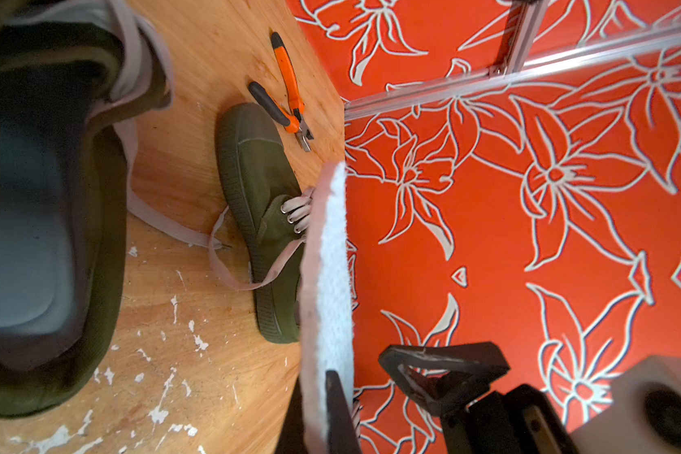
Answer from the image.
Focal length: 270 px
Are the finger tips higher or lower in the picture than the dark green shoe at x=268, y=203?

lower

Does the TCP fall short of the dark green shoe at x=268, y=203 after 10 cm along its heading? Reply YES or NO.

YES

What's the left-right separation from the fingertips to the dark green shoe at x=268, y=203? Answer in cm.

left: 5.0 cm

